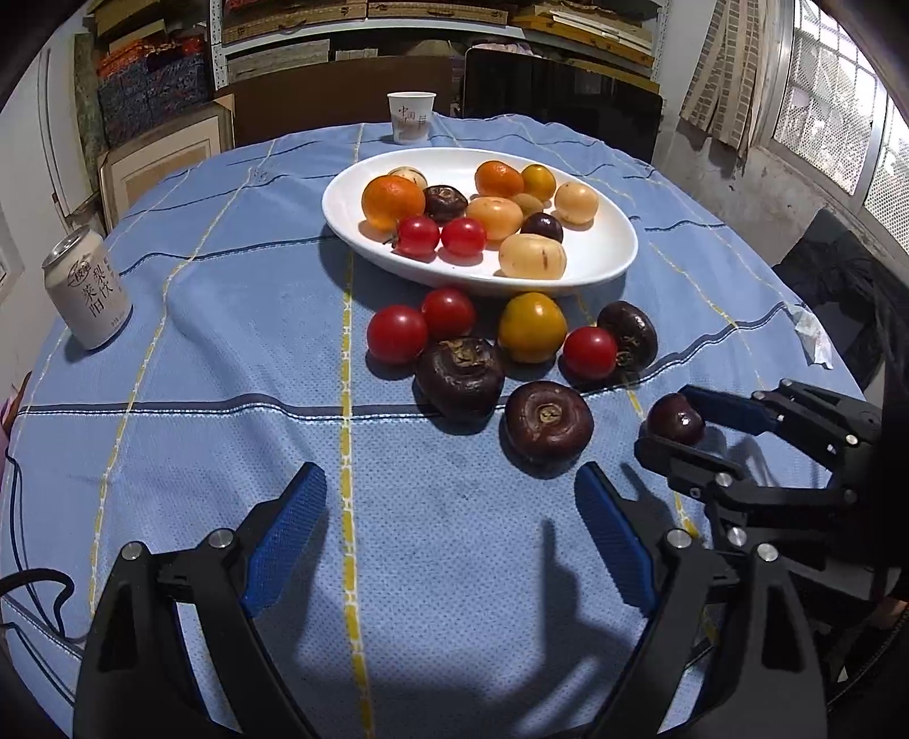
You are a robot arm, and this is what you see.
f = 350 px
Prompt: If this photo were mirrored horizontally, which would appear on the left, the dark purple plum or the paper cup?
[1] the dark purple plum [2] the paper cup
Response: [1]

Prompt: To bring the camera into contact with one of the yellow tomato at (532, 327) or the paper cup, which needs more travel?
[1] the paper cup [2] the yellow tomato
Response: [1]

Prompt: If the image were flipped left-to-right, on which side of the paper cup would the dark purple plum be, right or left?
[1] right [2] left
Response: [2]

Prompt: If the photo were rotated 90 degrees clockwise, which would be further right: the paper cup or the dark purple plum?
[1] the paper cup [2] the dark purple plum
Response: [1]

